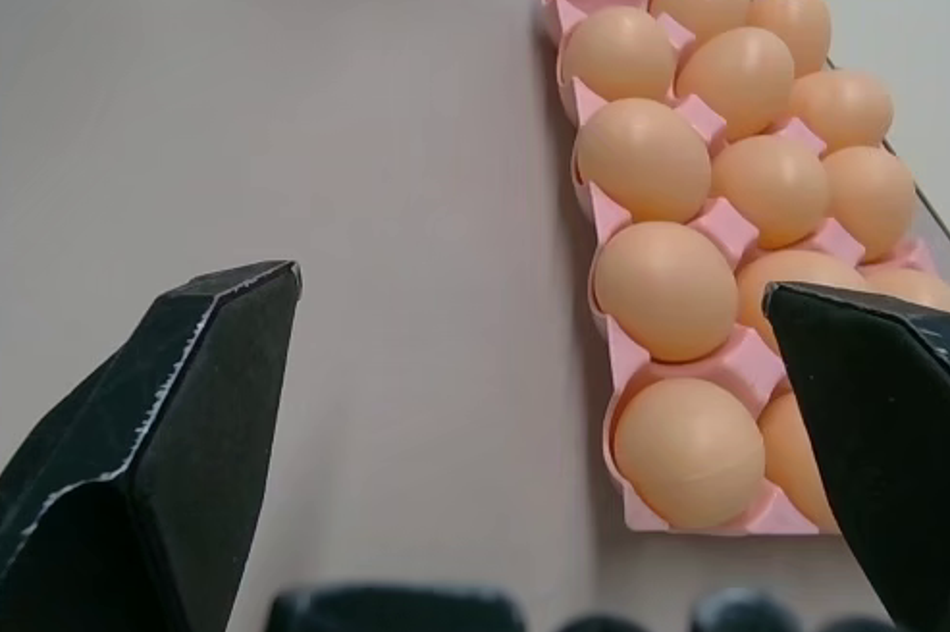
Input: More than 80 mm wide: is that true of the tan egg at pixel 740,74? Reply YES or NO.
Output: NO.
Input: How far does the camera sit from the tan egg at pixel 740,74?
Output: ~28.1 cm.
